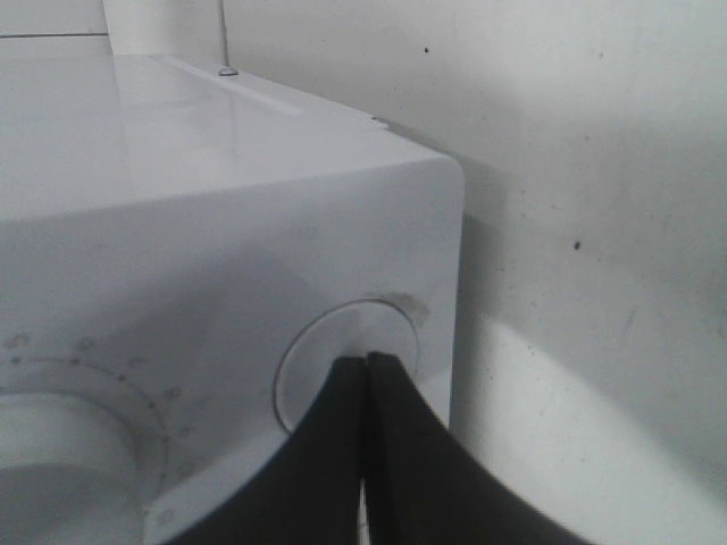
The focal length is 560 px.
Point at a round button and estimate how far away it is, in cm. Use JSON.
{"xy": [331, 342], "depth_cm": 12.1}
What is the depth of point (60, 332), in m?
0.095
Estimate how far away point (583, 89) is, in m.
0.116
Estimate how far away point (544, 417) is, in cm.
14.2
